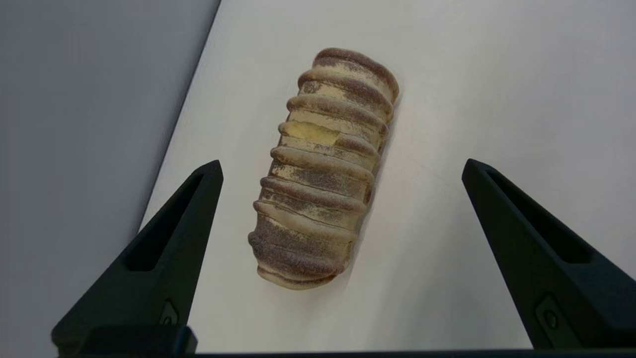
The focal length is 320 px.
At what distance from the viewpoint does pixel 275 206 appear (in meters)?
0.192

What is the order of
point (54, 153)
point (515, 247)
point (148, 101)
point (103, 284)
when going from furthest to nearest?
point (148, 101) → point (54, 153) → point (515, 247) → point (103, 284)

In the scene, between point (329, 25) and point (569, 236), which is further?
point (329, 25)

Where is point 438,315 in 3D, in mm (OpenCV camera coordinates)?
(71, 81, 195)

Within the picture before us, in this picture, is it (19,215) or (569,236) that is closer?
(569,236)

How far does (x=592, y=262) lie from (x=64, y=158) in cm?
26.3

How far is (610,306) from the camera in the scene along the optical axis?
0.064 m

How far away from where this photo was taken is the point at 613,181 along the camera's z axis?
0.575ft

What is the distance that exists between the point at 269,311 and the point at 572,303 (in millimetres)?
197

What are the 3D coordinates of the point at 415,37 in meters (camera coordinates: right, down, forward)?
(0.064, -0.100, 0.218)

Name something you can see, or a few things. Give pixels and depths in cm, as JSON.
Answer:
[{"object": "bread", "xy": [323, 169], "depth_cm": 18.2}]

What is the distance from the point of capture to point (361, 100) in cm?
18.6

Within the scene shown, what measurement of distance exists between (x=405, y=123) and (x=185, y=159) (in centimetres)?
17.9

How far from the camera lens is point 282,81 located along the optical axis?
0.809ft

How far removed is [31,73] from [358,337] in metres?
0.246

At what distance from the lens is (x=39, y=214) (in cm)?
19.9

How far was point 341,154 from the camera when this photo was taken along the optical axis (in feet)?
0.605

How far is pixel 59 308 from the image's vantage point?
23.2 cm
